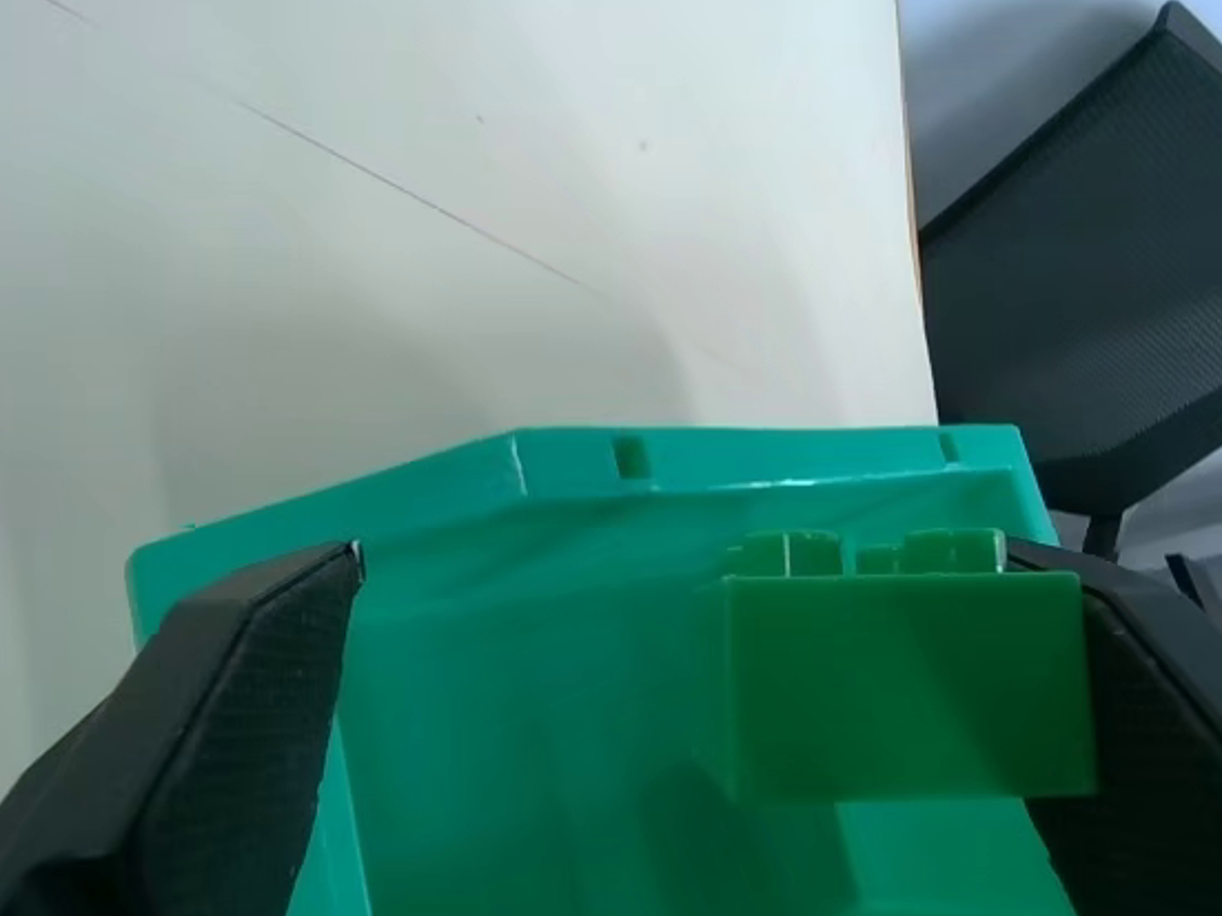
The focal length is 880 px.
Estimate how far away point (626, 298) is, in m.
0.29
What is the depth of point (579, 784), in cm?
20.5
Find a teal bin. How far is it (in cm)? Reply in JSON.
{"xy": [548, 852], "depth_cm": 19.0}
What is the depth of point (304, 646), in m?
0.09
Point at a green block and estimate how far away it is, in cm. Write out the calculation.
Position in the image: (914, 675)
Edge pixels: (713, 670), (1085, 661)
Apparent size = sqrt((1085 - 713)^2 + (670 - 661)^2) = 372 px
Physical size ≈ 3.3 cm
Distance = focal length * physical size / apparent size = 880 * 3.3 / 372 = 7.8 cm
